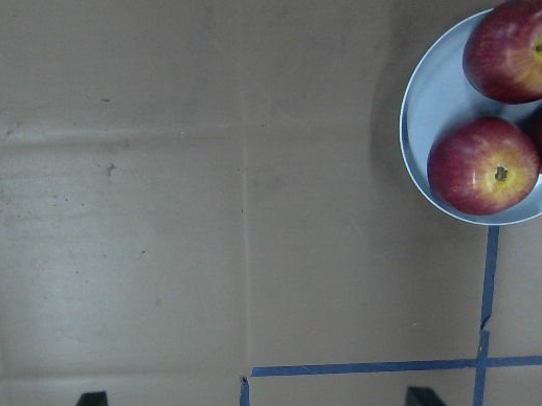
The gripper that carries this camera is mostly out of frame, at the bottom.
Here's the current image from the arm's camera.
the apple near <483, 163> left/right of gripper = right
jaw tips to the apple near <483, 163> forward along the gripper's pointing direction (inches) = 8.7
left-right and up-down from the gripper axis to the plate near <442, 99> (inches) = right by 7.1 / up by 5.5
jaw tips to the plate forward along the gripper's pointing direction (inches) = 10.9
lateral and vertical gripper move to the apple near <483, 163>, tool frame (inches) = right by 7.4 / up by 3.3
